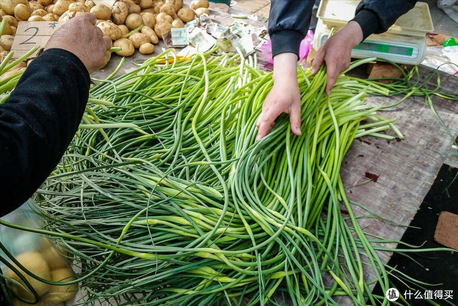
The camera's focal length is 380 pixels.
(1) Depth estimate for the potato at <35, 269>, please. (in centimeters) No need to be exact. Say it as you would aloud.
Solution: Sixty-nine centimetres
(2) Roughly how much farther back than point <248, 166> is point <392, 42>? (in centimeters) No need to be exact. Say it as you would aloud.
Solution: Twenty-six centimetres
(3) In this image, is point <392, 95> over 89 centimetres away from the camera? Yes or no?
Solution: Yes
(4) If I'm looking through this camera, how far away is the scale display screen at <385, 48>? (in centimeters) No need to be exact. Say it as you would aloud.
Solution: One hundred nine centimetres
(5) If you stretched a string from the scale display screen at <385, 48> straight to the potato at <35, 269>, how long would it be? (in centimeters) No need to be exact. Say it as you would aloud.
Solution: One hundred four centimetres
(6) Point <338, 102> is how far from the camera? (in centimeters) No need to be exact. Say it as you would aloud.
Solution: One hundred three centimetres
